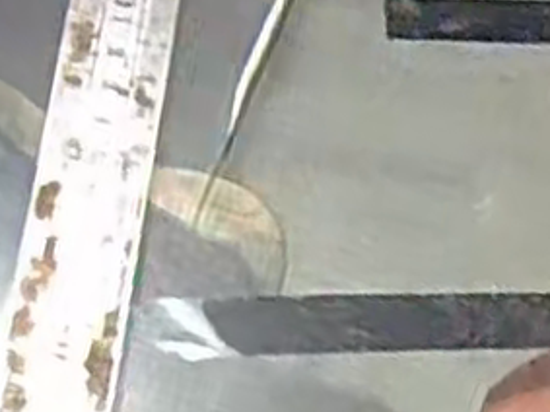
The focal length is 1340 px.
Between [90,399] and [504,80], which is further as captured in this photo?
[504,80]

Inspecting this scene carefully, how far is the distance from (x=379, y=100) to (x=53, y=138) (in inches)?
32.50

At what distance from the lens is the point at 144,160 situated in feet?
1.172

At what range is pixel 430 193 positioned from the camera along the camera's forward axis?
1150 millimetres

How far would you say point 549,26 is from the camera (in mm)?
372

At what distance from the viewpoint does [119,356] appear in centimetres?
33.3

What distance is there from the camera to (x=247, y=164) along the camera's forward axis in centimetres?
114.4

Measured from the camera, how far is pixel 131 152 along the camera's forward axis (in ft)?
1.172

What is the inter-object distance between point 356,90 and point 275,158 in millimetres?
93

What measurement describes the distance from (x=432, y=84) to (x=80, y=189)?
842 millimetres

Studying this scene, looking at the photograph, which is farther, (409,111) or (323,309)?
(409,111)

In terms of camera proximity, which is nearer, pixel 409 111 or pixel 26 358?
pixel 26 358

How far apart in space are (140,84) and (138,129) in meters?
0.012

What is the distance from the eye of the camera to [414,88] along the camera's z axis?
1.168 metres

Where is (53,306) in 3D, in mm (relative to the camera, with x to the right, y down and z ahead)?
(-55, 25, 339)

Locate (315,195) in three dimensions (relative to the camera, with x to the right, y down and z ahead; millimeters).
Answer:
(35, -9, 1143)

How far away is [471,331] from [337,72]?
2.756 ft

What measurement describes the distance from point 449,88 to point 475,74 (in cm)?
2.5

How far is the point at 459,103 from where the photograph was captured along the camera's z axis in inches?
45.93

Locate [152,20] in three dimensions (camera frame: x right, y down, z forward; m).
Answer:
(-0.033, -0.050, 0.370)

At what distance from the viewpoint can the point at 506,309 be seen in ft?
1.121
